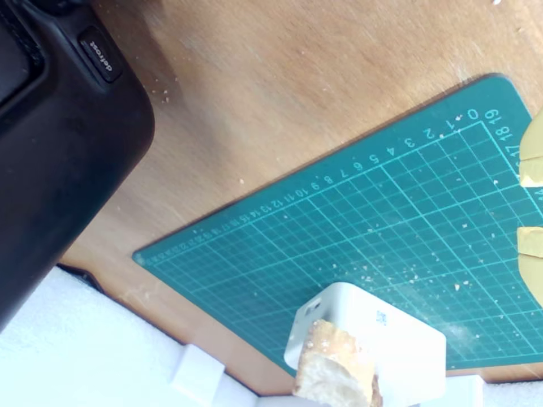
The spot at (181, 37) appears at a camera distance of thirty centimetres.
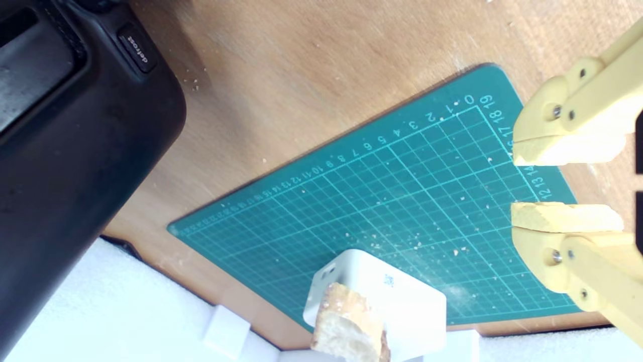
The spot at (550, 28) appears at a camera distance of twenty-two centimetres.
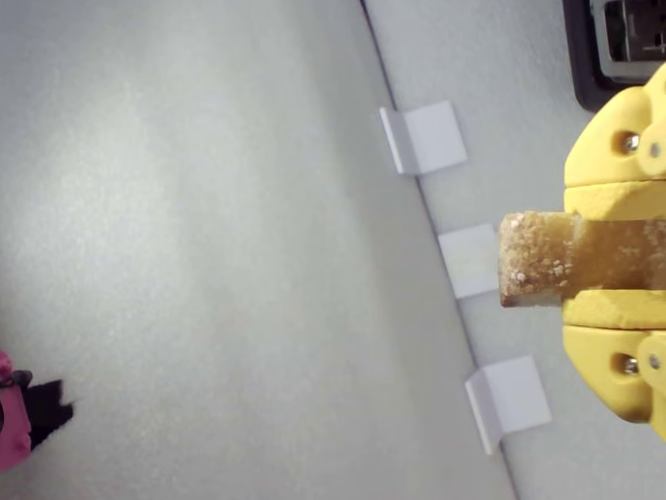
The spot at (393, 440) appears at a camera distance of fifty-five centimetres.
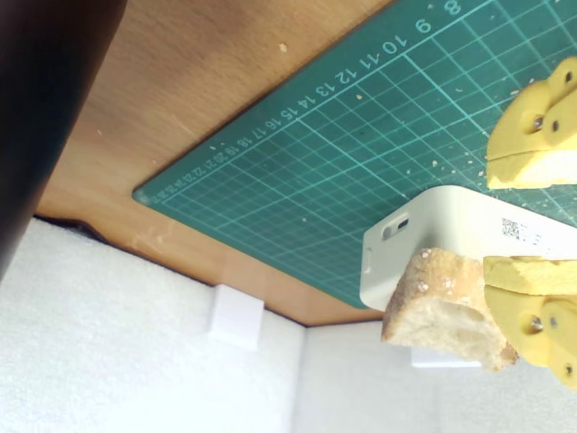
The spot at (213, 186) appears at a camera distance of thirty-seven centimetres.
